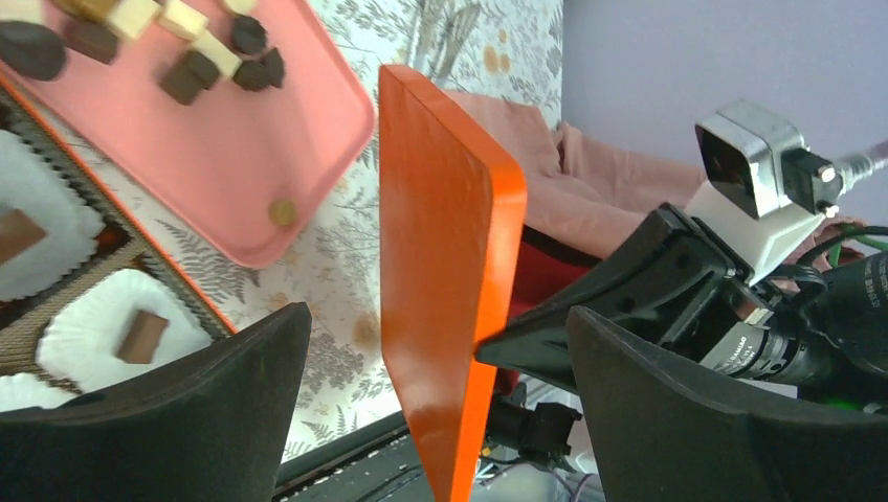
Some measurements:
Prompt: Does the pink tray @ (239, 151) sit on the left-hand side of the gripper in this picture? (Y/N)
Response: Y

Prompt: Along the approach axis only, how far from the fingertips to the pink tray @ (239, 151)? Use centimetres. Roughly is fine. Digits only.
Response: 23

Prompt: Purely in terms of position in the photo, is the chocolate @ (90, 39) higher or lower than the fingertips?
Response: higher

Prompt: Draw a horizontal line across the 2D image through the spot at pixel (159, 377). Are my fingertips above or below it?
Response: above

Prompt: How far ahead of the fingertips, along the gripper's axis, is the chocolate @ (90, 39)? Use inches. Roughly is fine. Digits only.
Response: 8

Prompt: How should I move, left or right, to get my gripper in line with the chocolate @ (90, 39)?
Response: left

